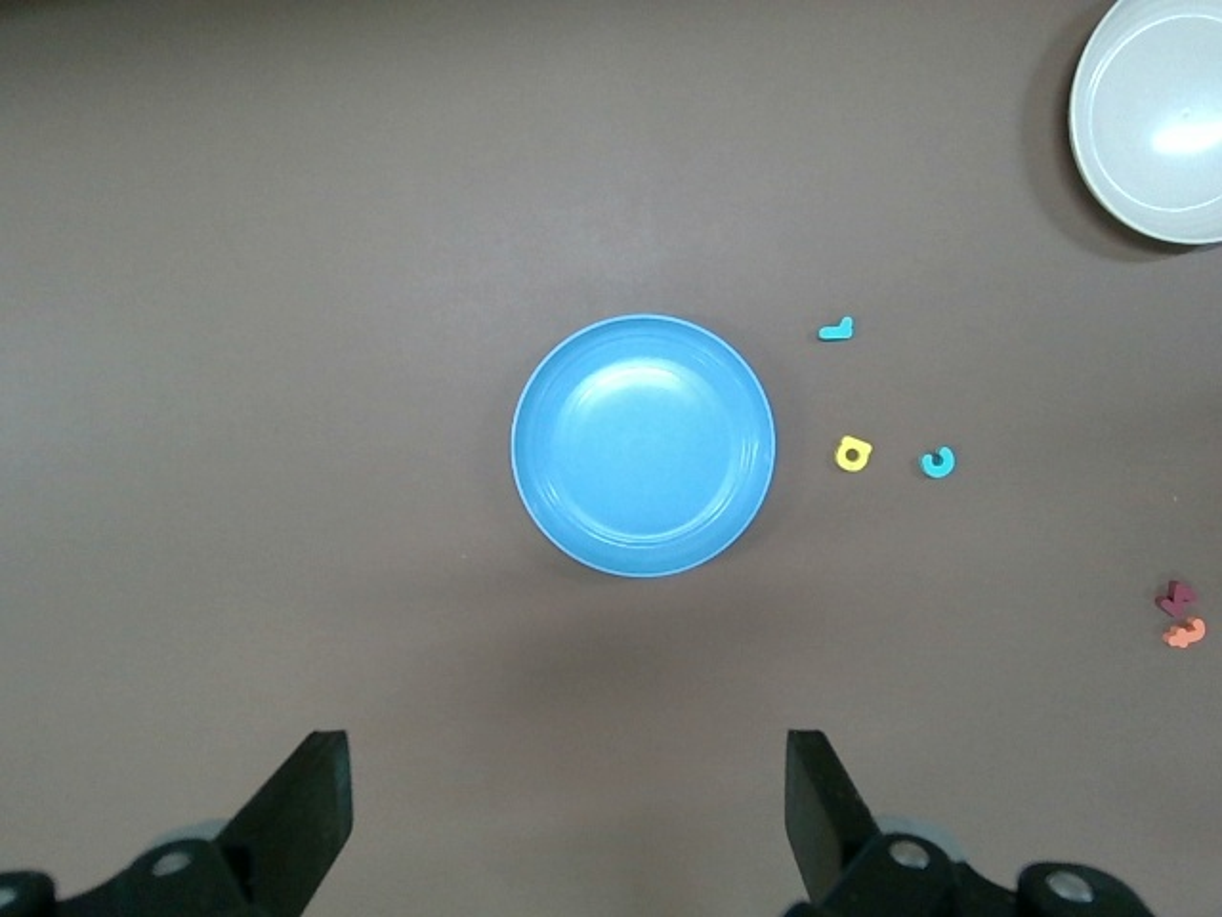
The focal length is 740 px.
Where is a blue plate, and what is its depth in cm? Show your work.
Pixel: (642, 447)
Edge pixels: (512, 446), (774, 446)
Apparent size = 774 − 512 = 262 px
Physical size ≈ 19.7 cm
Distance from the camera = focal length × physical size / apparent size = 740 × 19.7 / 262 = 55.6 cm
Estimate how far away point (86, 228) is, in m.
0.553
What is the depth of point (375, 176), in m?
0.552
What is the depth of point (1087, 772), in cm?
61.4
